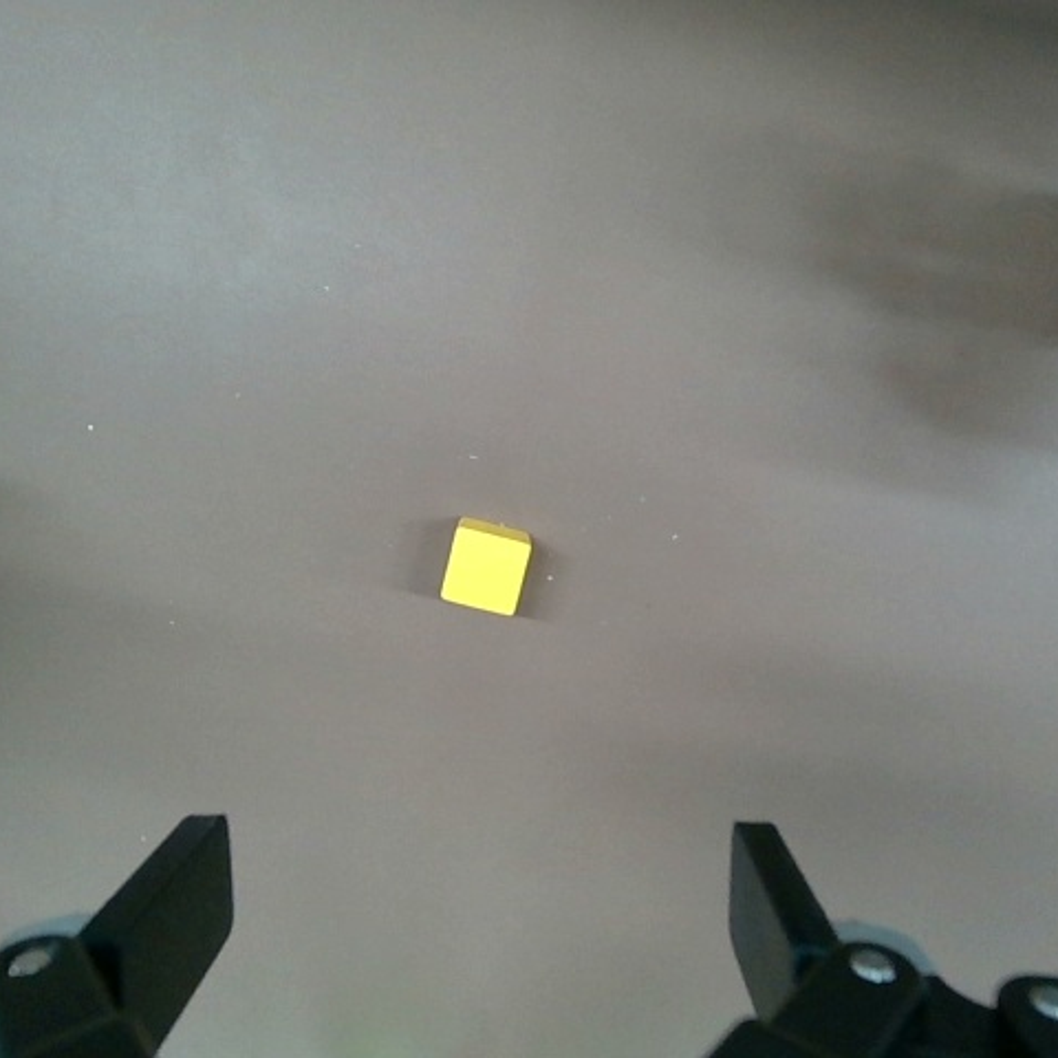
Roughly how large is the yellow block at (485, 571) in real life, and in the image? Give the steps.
True span ≈ 5.5 cm
Opposite edges: (477, 606), (497, 525)
Span in pixels = √((497 − 477)² + (606 − 525)²) = 83 px
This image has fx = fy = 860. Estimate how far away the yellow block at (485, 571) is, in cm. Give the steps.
Depth = focal length × true span ÷ span in pixels = 860 × 5.5 ÷ 83 = 57.0 cm
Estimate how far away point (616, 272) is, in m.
0.58
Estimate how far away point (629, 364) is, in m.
0.59
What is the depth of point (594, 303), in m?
0.58
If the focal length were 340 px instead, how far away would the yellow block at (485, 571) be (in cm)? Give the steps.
Depth = focal length × true span ÷ span in pixels = 340 × 5.5 ÷ 83 = 22.5 cm
